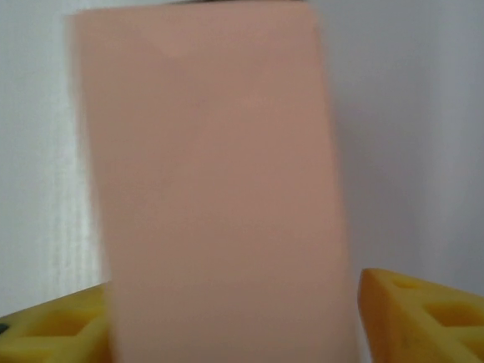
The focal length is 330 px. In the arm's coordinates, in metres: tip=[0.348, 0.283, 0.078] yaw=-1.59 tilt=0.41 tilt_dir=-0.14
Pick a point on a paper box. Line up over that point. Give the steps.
Paper box: at (205, 103)
Spot straight below the gripper: (259, 285)
Error right in the image ≈ -0.011 m
Error up in the image ≈ 0.048 m
Image right, in the arm's axes = (cos(yaw), sin(yaw)) = (cos(-1.59), sin(-1.59)) = (-0.019, -1.000)
Image up, in the arm's axes = (-sin(yaw), cos(yaw)) = (1.000, -0.019)
Move = error right * image right + error up * image up = -0.011 * (-0.019, -1.000) + 0.048 * (1.000, -0.019) = (0.048, 0.010) m
Target = tip + move = (0.348, 0.283) + (0.048, 0.010) = (0.396, 0.293) m
Distance to move = sqrt(0.048^2 + 0.010^2) = 0.049 m
Lined up before moving (within 0.02 m)? 0.049 >= 0.02, so no
